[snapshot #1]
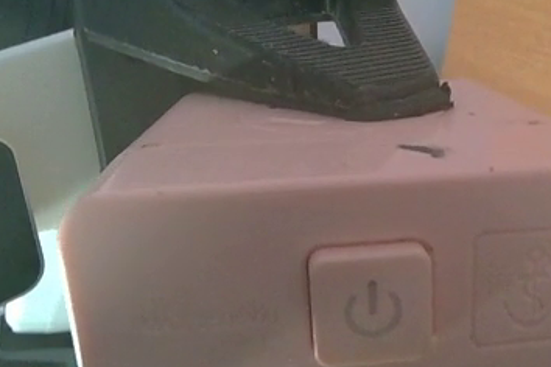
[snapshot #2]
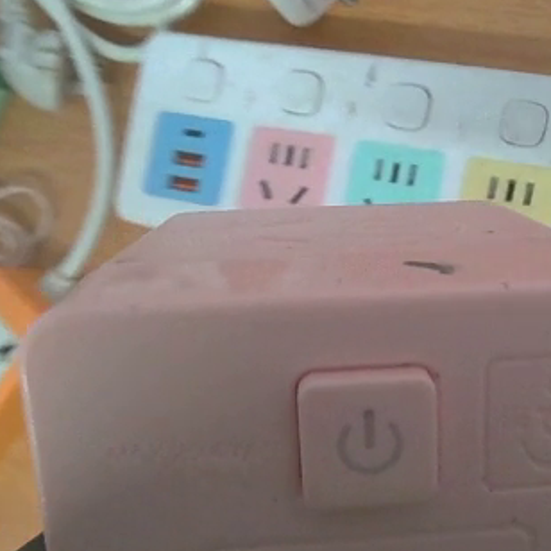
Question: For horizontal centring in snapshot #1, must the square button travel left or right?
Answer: left

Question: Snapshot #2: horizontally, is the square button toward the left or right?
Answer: right

